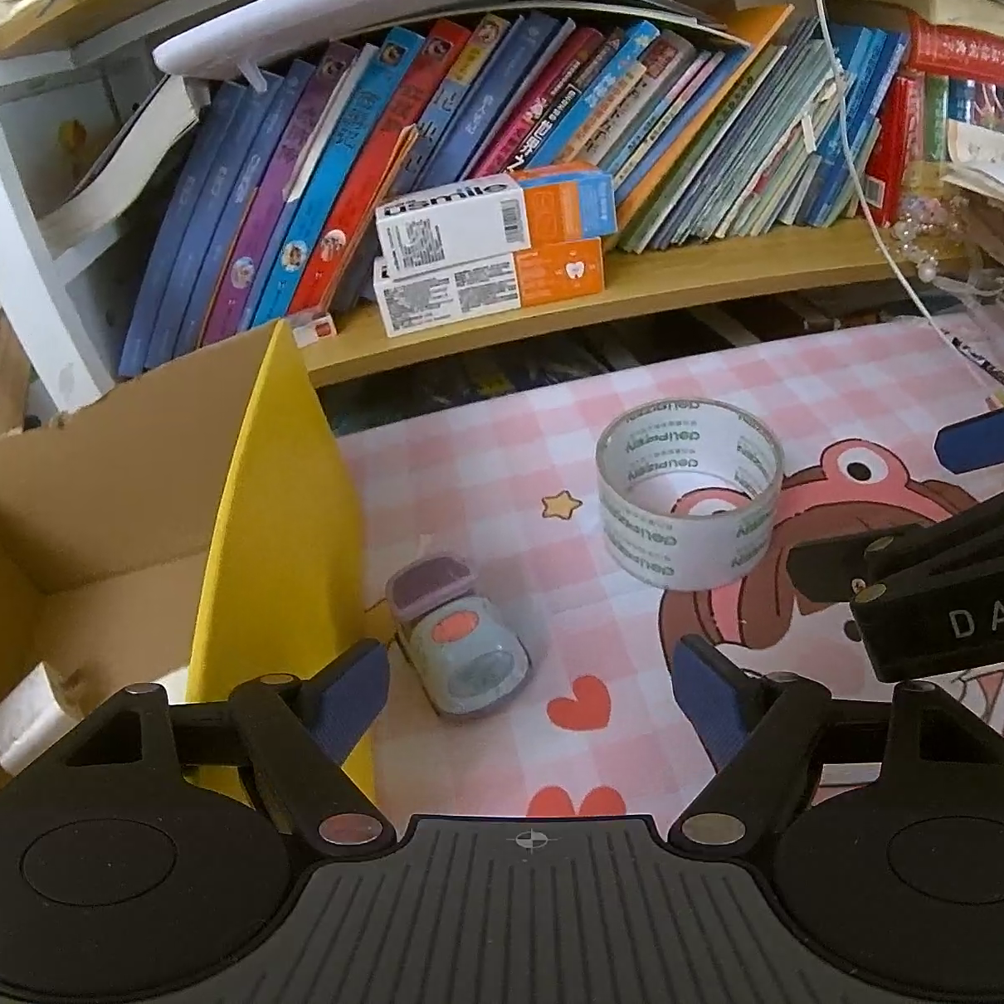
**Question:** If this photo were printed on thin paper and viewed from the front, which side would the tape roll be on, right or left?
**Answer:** right

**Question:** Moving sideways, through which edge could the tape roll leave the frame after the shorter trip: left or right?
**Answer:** right

